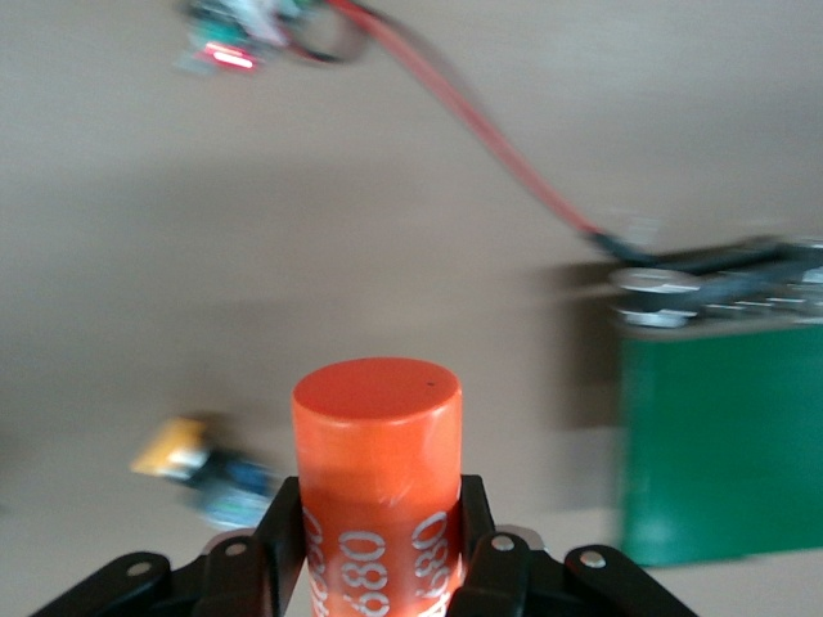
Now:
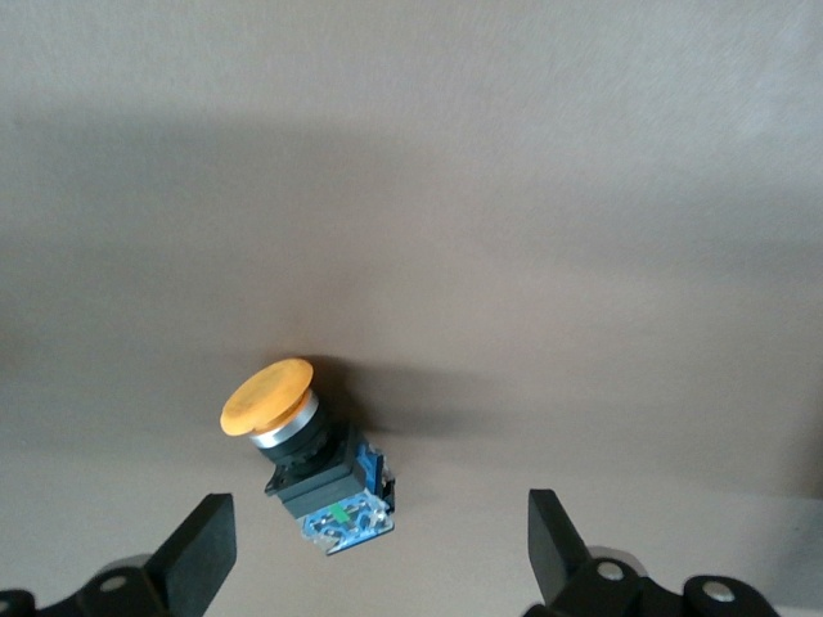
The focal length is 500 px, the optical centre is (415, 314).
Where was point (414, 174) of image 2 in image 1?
[215, 295]
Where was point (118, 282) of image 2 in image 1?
[66, 395]
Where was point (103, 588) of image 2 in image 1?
on the gripper
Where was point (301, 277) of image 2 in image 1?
[172, 368]
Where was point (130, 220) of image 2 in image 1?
[61, 359]
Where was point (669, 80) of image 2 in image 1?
[341, 209]
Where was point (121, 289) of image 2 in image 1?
[69, 399]
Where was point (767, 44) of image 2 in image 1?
[389, 177]
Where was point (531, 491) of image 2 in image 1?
on the gripper
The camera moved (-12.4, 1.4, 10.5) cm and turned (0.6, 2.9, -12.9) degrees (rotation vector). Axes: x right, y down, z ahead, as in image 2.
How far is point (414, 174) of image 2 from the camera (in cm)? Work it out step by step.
Same point in image 1: (215, 295)
Lens distortion: small
With the camera's turn undone = (215, 295) rotated by (-0.6, -2.9, 12.9) degrees = (194, 252)
Disparity in x = 194 - 414 = -220 px
Pixels from centre = 194 - 415 = -221 px
Depth = (focal length × move right - pixels from centre × move ahead) / disparity = (500 × (-12.4) - (-221) × 10.5) / (-220) = (-6200 - (-2320.5)) / (-220) = -3879.5 / (-220) = 17.6 cm
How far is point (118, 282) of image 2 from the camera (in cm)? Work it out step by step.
Same point in image 1: (66, 395)
Lens distortion: small
With the camera's turn undone = (66, 395) rotated by (-0.6, -2.9, 12.9) degrees = (16, 317)
Disparity in x = 16 - 118 = -102 px
Pixels from centre = 16 - 415 = -399 px
Depth = (focal length × move right - pixels from centre × move ahead) / disparity = (500 × (-12.4) - (-399) × 10.5) / (-102) = (-6200 - (-4189.5)) / (-102) = -2010.5 / (-102) = 19.7 cm
